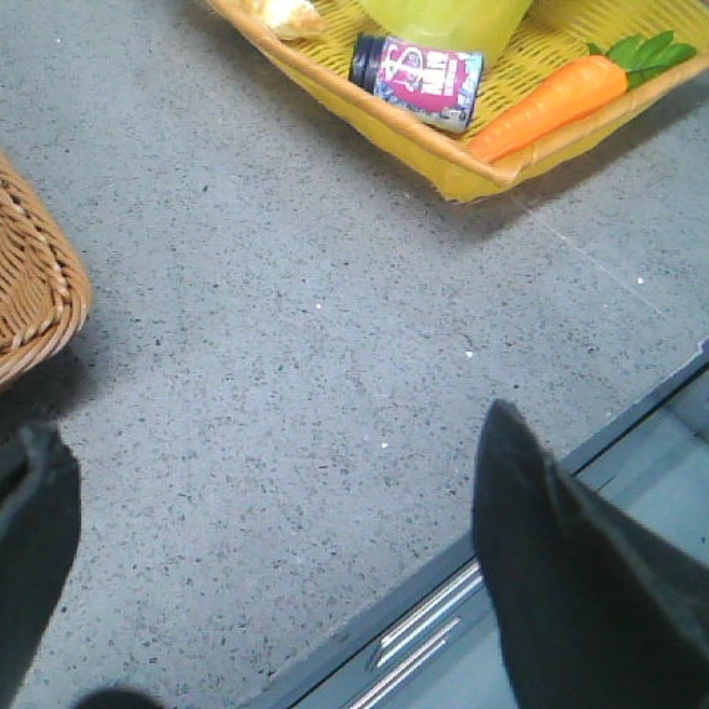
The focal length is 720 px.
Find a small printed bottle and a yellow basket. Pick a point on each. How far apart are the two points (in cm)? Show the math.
Small printed bottle: at (415, 77), depth ≈ 43.3 cm
Yellow basket: at (338, 89), depth ≈ 39.6 cm
Difference across the image ≈ 5.1 cm
Depth difference = 43.3 − 39.6 = 3.7 cm
Straight-line distance = √(difference across the image² + depth difference²) = √(5.1² + 3.7²) = 6.3 cm
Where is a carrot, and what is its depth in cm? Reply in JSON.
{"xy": [553, 104], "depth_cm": 43.6}
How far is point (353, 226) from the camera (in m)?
0.416
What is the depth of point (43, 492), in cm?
9.3
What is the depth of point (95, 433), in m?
0.321
